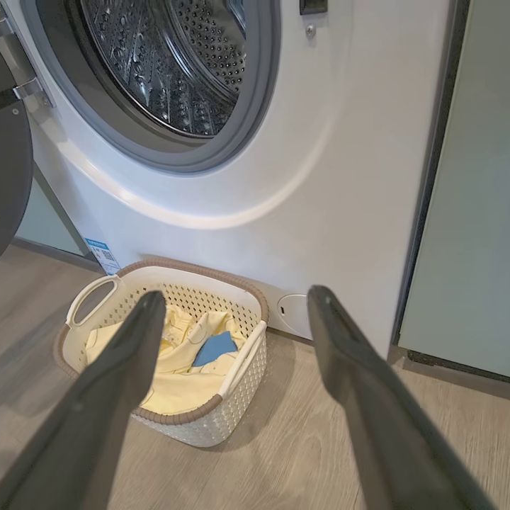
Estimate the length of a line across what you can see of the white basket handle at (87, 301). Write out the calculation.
Physical span: about 10.5 cm
Edge pixels: (66, 324), (115, 274)
Apparent span = sqrt((115 - 66)^2 + (324 - 274)^2) = 70 px
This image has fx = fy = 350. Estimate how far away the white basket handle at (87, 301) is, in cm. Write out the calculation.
Depth = focal length * physical span / apparent span = 350 * 10.5 / 70 = 52.5 cm
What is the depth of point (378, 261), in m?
0.38
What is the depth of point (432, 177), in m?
0.29
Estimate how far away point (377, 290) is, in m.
0.41
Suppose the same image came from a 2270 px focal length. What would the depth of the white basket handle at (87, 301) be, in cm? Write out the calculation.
Depth = focal length * physical span / apparent span = 2270 * 10.5 / 70 = 340.5 cm
